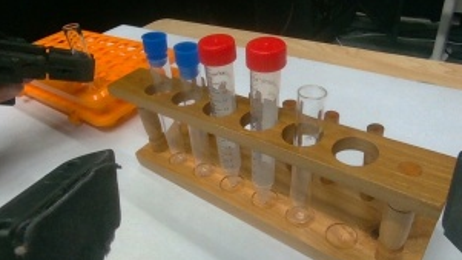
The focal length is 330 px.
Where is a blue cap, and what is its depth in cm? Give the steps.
Location: (186, 56)
Endpoints: (186, 42), (186, 77)
Size in pixels = 77 - 42 = 35 px
Physical size ≈ 2.2 cm
Distance = focal length * physical size / size in pixels = 330 * 2.2 / 35 = 20.7 cm
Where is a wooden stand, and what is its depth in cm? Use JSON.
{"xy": [367, 233], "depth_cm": 21.1}
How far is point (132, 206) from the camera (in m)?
0.274
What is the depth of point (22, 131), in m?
0.387
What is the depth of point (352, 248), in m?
0.204
